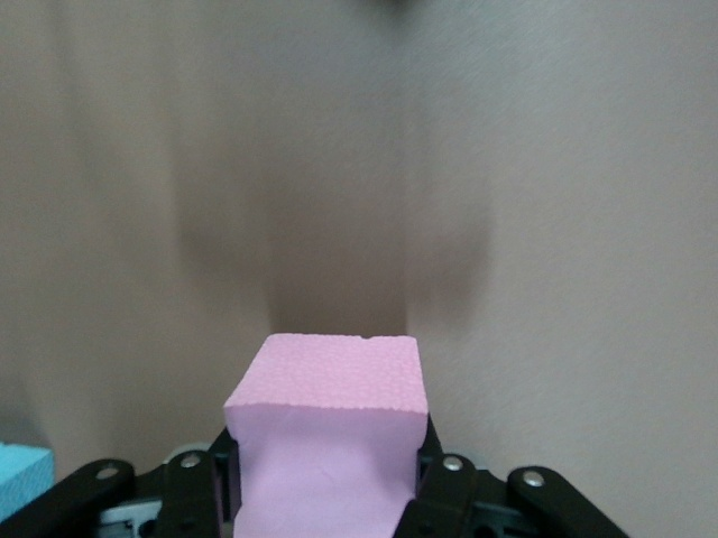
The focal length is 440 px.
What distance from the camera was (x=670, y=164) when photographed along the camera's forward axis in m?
0.179

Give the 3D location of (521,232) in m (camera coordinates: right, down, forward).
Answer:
(0.070, -0.018, 0.191)

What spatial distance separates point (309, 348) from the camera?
163 mm

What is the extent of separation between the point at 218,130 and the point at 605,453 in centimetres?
23.4

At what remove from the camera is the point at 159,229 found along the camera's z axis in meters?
0.216

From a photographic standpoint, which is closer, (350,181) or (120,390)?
(350,181)

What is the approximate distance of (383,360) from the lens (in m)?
0.153

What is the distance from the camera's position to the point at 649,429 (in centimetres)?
19.3

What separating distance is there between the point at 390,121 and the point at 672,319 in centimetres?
15.0

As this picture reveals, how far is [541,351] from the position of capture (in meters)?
0.196

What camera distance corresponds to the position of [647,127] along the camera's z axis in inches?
7.01

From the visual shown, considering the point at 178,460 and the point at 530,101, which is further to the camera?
the point at 530,101

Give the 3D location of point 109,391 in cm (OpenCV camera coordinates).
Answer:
(-13.6, 6.4, 23.3)

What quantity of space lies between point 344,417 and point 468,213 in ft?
0.366

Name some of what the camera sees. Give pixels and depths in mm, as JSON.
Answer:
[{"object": "pink block", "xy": [328, 430], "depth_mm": 121}]

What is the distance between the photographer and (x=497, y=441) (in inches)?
8.04

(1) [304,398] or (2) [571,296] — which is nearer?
(1) [304,398]

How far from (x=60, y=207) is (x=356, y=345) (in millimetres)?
175
